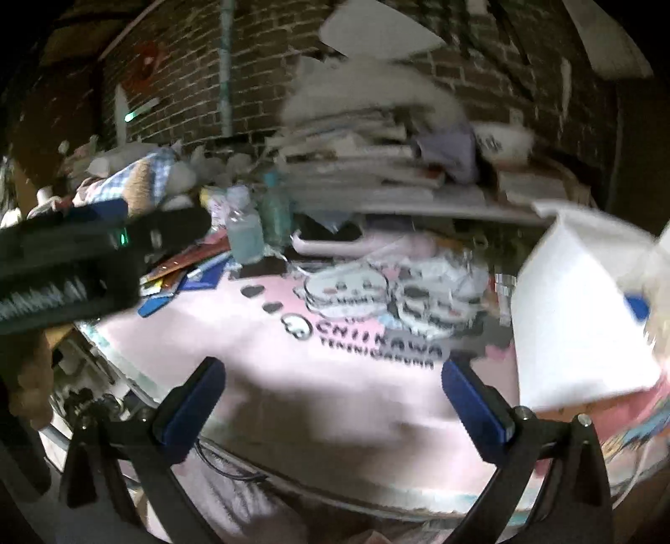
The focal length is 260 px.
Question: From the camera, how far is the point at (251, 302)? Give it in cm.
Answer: 28.1

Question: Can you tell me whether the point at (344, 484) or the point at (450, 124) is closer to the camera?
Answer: point at (344, 484)

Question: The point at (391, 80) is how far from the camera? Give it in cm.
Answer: 37.2

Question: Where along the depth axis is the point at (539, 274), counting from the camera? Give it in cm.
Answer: 12.9

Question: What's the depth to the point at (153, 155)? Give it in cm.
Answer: 27.2

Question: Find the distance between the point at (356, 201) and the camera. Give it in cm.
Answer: 34.4

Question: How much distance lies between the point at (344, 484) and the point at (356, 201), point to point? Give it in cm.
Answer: 32.7

